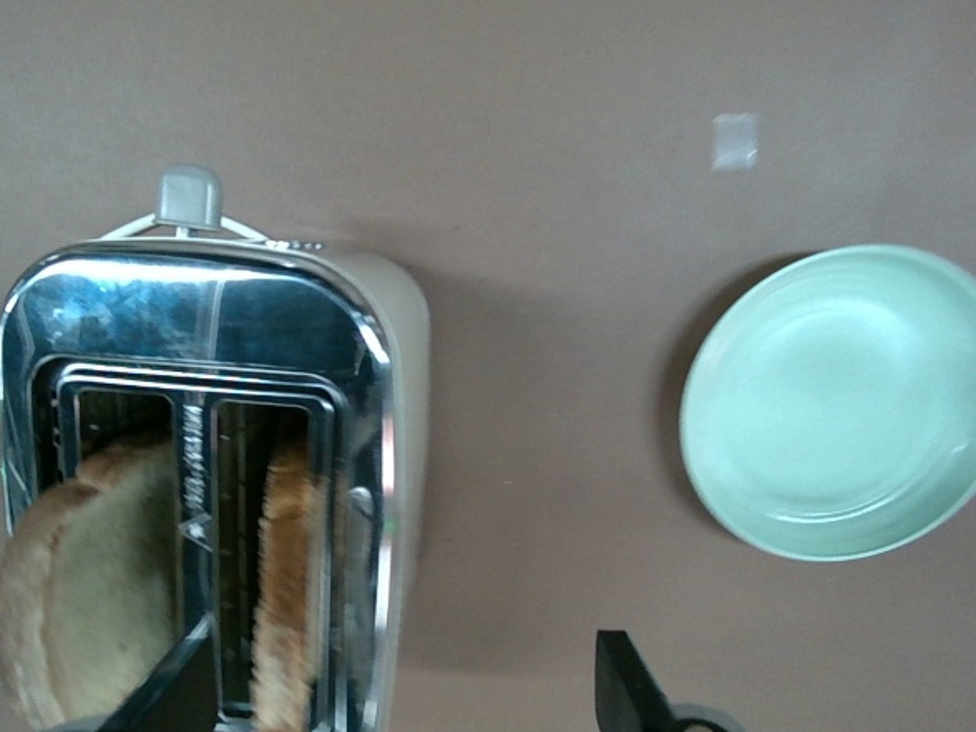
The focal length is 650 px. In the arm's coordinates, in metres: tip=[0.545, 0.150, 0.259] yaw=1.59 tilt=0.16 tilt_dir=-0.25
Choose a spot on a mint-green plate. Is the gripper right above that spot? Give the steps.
Mint-green plate: at (830, 399)
Where the gripper would land: (451, 405)
Gap right in the image ≈ 0.240 m
Gap up in the image ≈ 0.002 m
Image right, in the arm's axes = (cos(yaw), sin(yaw)) = (cos(1.59), sin(1.59)) = (-0.019, 1.000)
Image up, in the arm's axes = (-sin(yaw), cos(yaw)) = (-1.000, -0.019)
Move = gap right × image right + gap up × image up = 0.240 × (-0.019, 1.000) + 0.002 × (-1.000, -0.019) = (-0.007, 0.240) m
New position = tip + move = (0.545, 0.150) + (-0.007, 0.240) = (0.538, 0.390) m
Length of the move = √((-0.007)² + 0.240²) = 0.240 m
Lined up (within 0.02 m)? 0.240 ≥ 0.02, so no
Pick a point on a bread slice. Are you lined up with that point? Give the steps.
Bread slice: at (287, 606)
Where the gripper would land: (451, 405)
Gap right in the image ≈ -0.048 m
Gap up in the image ≈ -0.019 m
Image right, in the arm's axes = (cos(yaw), sin(yaw)) = (cos(1.59), sin(1.59)) = (-0.019, 1.000)
Image up, in the arm's axes = (-sin(yaw), cos(yaw)) = (-1.000, -0.019)
Move = gap right × image right + gap up × image up = -0.048 × (-0.019, 1.000) + (-0.019) × (-1.000, -0.019) = (0.020, -0.048) m
New position = tip + move = (0.545, 0.150) + (0.020, -0.048) = (0.565, 0.102) m
Length of the move = √(0.020² + (-0.048)²) = 0.052 m
Lined up (within 0.02 m)? 0.052 ≥ 0.02, so no
